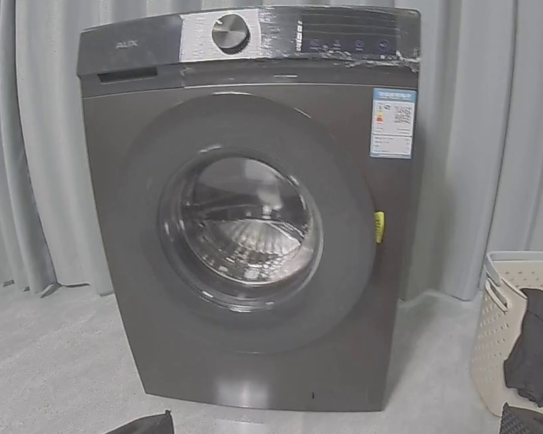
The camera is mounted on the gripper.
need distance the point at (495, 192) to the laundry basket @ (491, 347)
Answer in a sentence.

In the real scene, the point at (495, 192) and the laundry basket @ (491, 347) are separated by 58.5 cm, point to point.

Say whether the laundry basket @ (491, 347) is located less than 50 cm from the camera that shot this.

No

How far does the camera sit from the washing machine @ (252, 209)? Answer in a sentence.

The washing machine @ (252, 209) sits 69.0 cm from the camera.

